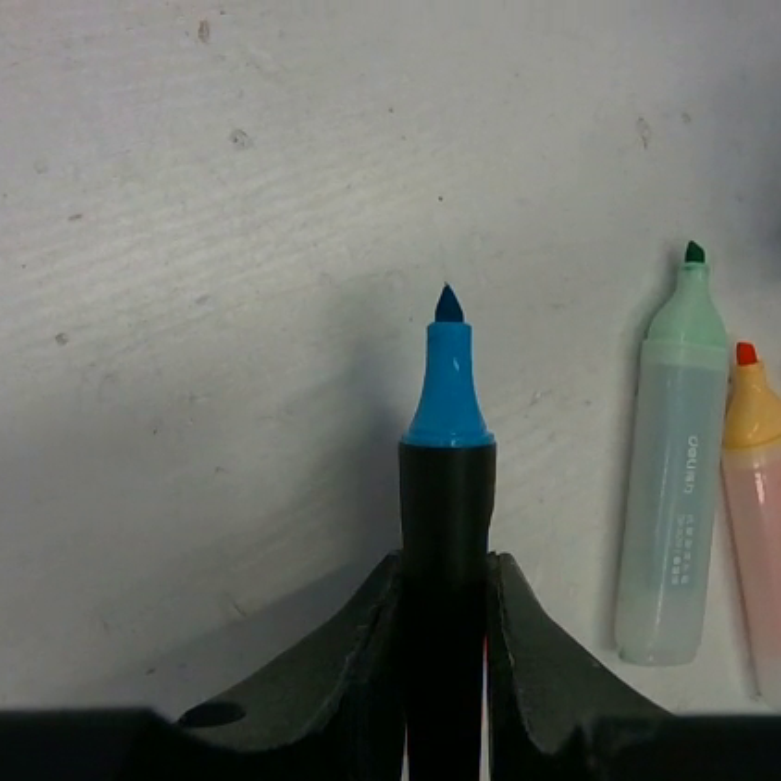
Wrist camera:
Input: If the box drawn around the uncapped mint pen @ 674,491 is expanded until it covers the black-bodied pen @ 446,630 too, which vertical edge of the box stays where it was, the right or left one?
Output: Right
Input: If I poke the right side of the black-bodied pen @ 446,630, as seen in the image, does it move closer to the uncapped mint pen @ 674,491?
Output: No
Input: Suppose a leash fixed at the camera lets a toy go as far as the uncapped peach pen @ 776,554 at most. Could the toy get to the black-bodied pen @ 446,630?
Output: Yes
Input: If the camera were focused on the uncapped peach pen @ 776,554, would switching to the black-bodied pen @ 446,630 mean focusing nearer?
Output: Yes
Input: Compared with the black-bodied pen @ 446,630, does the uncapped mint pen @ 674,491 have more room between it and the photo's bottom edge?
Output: Yes
